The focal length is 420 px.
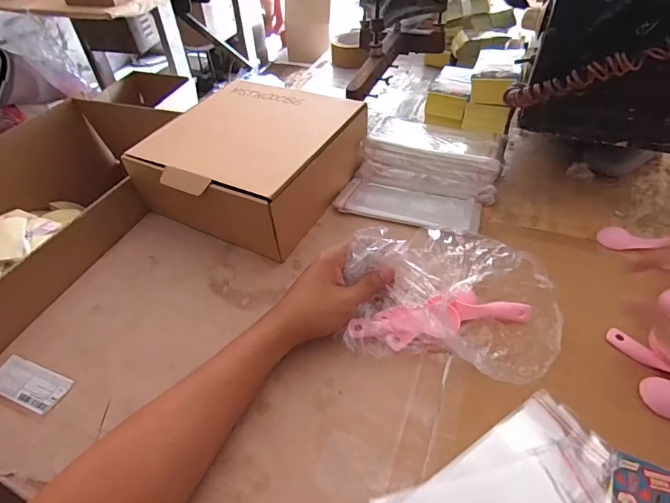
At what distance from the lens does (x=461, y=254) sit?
0.406m

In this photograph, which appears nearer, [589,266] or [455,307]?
[455,307]

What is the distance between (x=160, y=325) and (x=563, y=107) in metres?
0.539

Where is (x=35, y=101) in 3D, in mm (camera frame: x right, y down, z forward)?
(-1476, -737, 1920)

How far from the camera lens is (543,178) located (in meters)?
0.643

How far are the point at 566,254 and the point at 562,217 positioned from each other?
7.1 centimetres

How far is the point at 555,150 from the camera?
27.03 inches

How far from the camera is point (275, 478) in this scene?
1.207 ft

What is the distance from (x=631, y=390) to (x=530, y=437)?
112mm

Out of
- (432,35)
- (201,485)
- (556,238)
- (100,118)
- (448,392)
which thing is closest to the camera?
(201,485)

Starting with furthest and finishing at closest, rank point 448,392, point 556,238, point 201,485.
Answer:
point 556,238 → point 448,392 → point 201,485

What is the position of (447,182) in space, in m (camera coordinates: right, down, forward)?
(0.159, -0.100, 0.596)

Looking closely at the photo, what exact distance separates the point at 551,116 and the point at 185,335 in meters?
0.504

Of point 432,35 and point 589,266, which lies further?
point 432,35

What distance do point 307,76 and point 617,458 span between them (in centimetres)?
88.6

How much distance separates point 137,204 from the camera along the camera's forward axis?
1.947 feet

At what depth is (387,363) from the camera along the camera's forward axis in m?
0.430

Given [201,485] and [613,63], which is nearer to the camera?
[201,485]

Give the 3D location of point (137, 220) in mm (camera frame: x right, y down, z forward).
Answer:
(-295, -47, 604)

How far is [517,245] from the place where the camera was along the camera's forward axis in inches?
21.22

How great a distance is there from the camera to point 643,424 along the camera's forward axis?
1.291 feet

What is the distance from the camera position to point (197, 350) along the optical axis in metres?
0.456

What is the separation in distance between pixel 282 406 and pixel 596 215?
0.478m
